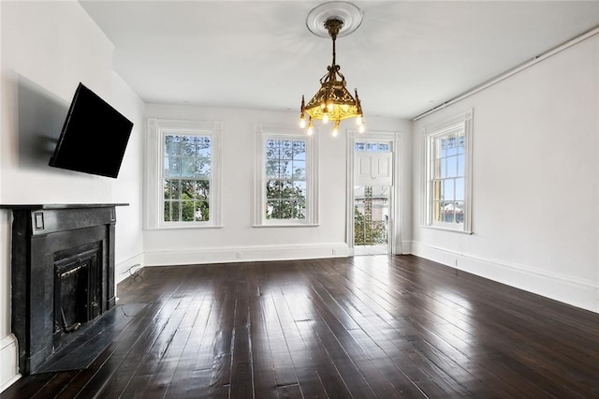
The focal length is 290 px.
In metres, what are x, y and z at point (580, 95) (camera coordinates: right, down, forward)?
(3.08, -1.14, 3.23)

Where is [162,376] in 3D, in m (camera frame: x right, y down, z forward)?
(-0.91, 1.17, 1.96)

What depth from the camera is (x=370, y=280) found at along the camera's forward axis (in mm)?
4324

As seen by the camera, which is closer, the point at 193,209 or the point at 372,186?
the point at 193,209

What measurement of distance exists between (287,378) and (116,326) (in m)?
1.80

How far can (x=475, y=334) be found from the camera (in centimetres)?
256

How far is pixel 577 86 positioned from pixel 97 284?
5519 mm

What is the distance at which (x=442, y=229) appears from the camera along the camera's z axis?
18.0ft

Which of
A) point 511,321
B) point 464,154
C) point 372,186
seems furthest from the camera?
point 372,186

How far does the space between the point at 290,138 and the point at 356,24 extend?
3.19 metres

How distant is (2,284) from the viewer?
1.86 m

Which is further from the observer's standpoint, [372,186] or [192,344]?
[372,186]

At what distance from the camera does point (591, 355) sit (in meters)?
2.22

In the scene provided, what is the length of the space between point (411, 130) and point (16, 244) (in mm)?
6517

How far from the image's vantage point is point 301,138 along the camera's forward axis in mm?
5980

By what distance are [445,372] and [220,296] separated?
98.9 inches

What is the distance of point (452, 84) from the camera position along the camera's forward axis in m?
4.49

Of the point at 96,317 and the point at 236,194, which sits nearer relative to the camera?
the point at 96,317

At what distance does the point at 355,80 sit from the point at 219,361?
389 centimetres

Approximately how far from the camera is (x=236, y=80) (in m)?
4.29

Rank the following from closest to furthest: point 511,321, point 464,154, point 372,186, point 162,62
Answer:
point 511,321 → point 162,62 → point 464,154 → point 372,186

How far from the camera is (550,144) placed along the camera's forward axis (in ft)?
11.6

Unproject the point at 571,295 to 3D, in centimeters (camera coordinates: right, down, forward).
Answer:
(305, 108, 331)
